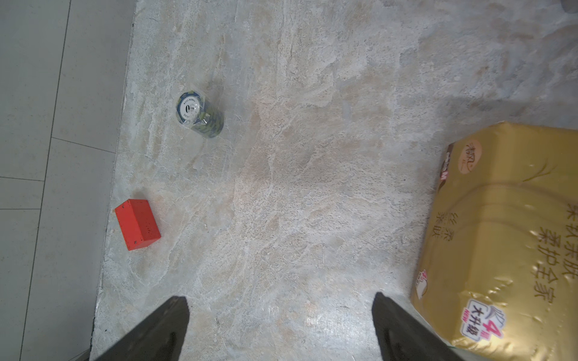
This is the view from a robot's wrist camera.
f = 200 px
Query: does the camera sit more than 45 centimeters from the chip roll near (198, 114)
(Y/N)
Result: N
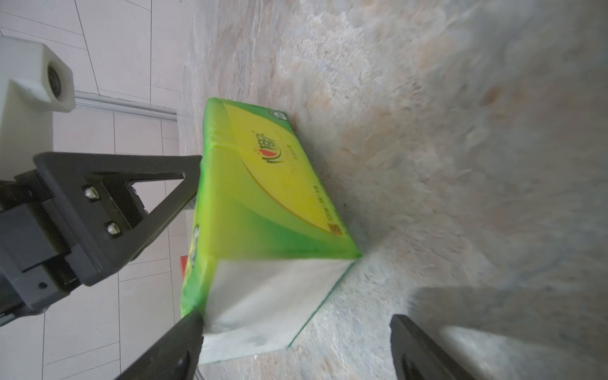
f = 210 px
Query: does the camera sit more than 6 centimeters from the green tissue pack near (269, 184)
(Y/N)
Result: Y
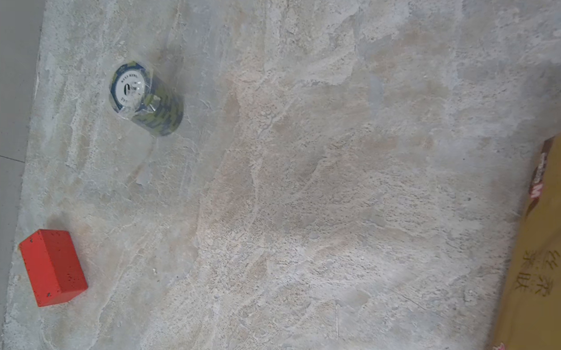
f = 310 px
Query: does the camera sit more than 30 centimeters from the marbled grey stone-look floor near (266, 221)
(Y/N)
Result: N
